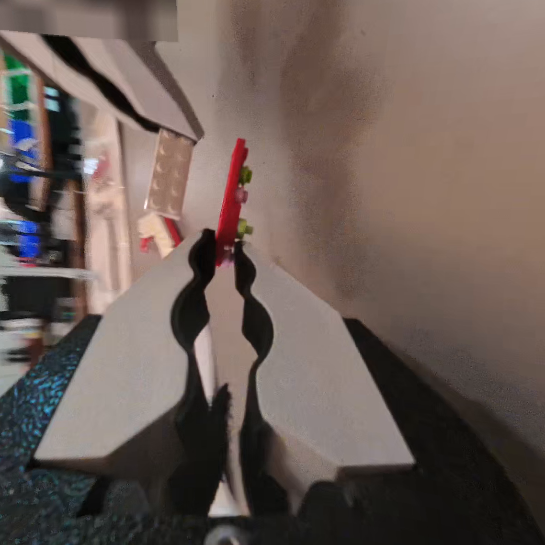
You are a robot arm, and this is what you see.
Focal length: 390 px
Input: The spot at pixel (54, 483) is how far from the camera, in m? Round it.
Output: approximately 0.06 meters
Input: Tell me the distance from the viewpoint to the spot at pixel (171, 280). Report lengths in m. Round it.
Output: approximately 0.10 meters
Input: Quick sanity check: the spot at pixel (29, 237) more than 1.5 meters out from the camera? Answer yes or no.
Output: yes
